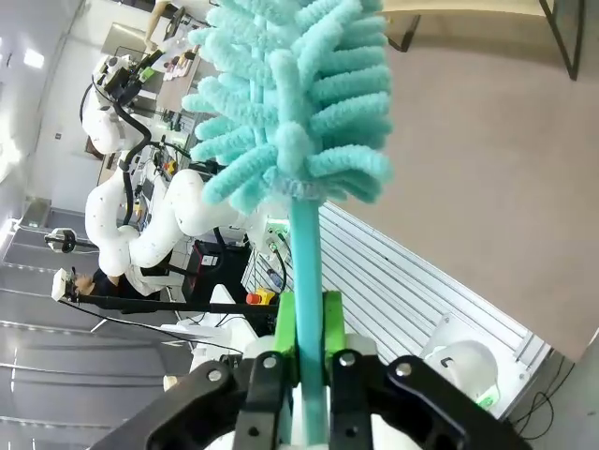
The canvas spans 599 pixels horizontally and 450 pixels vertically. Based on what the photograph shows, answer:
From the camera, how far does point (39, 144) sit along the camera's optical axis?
4.698 m

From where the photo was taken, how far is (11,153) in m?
3.292

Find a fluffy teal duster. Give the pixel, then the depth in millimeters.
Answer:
(289,102), 91 millimeters

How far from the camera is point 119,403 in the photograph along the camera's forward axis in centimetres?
287.7

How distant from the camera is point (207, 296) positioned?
8.387 ft

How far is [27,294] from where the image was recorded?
10.657ft

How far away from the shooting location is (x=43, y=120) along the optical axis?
457.4cm

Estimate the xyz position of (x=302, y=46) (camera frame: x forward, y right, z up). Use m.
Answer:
(0.090, 0.001, 0.055)

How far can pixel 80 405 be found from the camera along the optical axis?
2.588 m

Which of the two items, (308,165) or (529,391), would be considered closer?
(308,165)

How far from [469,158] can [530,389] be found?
1069 mm

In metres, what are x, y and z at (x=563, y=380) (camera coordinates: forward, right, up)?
(0.911, 0.995, -0.556)

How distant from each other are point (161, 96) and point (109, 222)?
214.7 cm

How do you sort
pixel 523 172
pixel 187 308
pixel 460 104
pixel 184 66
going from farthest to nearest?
pixel 184 66 > pixel 187 308 > pixel 460 104 > pixel 523 172

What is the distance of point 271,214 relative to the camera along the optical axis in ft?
3.666

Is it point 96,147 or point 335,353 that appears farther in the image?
point 96,147

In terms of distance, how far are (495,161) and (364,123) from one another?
0.508m

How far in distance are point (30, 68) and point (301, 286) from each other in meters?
5.237
